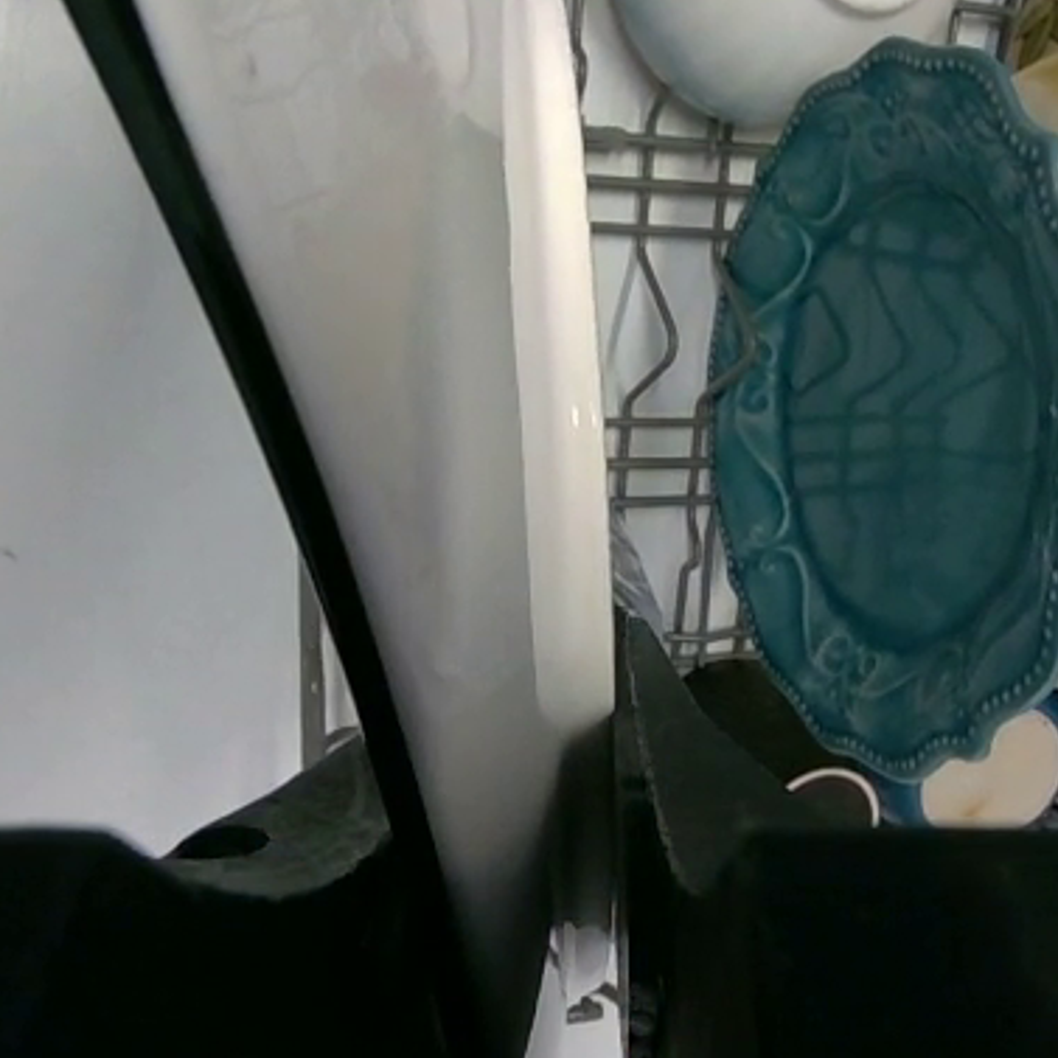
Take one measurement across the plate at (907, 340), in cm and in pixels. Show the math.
True size ~ 19.7 cm
Edge pixels: (896, 40), (924, 772)
Apparent size = sqrt((924 - 896)**2 + (772 - 40)**2) = 733 px
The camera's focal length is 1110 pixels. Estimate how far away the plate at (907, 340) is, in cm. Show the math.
Distance = focal length * true size / apparent size = 1110 * 19.7 / 733 = 29.8 cm
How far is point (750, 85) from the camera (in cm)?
34.7
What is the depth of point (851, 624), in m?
0.352
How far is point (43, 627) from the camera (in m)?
0.374
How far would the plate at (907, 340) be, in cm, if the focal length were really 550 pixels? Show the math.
Distance = focal length * true size / apparent size = 550 * 19.7 / 733 = 14.8 cm
